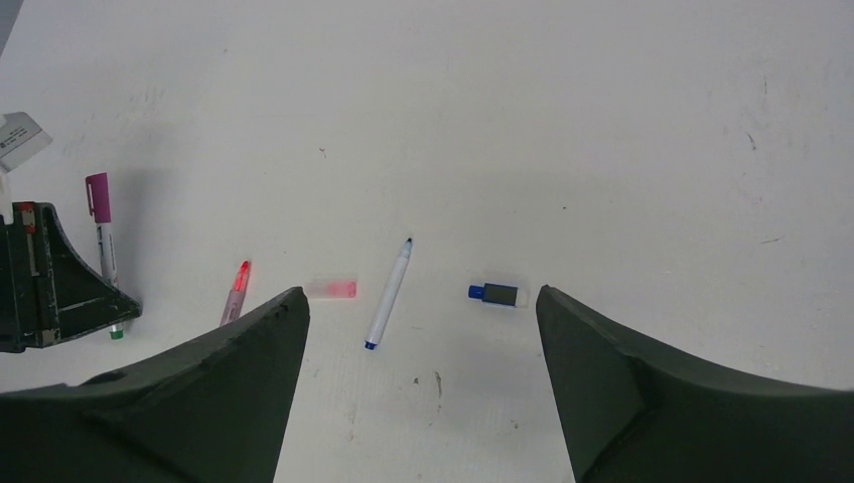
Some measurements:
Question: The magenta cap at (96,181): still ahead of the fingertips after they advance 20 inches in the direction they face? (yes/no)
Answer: no

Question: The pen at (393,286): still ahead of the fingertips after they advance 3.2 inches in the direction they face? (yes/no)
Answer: yes

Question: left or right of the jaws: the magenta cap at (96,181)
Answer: I'm going with left.

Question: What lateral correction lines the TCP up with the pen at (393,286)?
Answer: 2.5 centimeters to the left.

